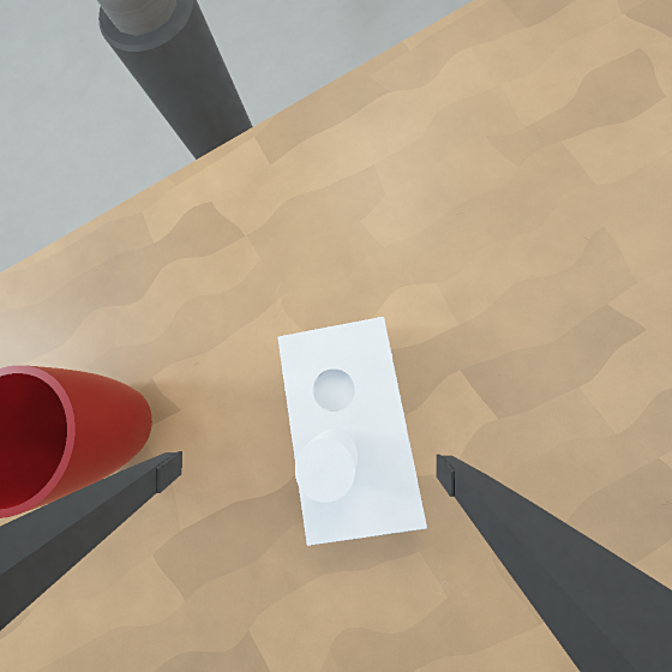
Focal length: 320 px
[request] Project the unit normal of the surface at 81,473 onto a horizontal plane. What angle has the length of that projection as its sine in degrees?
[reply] 89
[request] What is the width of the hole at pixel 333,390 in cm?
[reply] 2.6
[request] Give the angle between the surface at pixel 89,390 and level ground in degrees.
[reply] 89
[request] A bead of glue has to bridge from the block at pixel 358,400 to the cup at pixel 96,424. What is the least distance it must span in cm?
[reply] 10.4
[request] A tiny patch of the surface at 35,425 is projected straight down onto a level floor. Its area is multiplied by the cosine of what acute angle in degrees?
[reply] 82
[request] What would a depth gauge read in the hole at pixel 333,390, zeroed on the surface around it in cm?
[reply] 0.7
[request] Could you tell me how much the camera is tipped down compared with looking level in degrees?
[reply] 79
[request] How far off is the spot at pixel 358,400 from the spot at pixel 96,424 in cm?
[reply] 14.9
